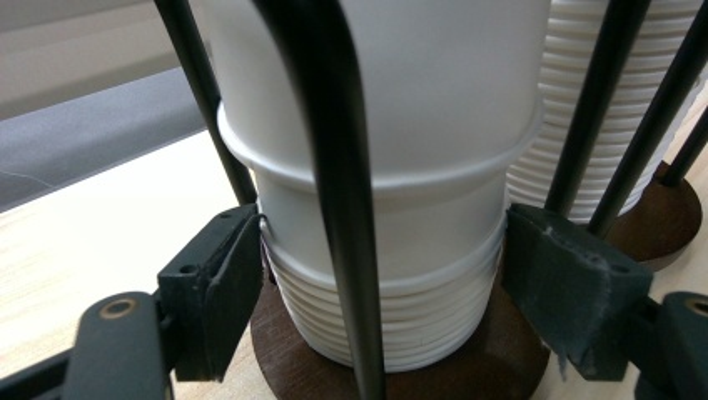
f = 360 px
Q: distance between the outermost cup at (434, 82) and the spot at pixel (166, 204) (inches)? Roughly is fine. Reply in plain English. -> Measured in 3D, the distance from the outermost cup at (434, 82) to the spot at pixel (166, 204) is 8 in.
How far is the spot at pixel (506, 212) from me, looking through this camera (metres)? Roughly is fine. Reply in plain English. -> From the lens, the spot at pixel (506, 212) is about 0.09 m away.
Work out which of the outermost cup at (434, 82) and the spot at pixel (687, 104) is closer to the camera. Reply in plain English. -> Of the two, the outermost cup at (434, 82) and the spot at pixel (687, 104), the one nearest the camera is the outermost cup at (434, 82).
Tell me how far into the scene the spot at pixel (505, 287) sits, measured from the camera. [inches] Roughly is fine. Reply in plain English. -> The range from the camera to the spot at pixel (505, 287) is 4 in.
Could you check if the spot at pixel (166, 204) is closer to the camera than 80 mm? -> nope
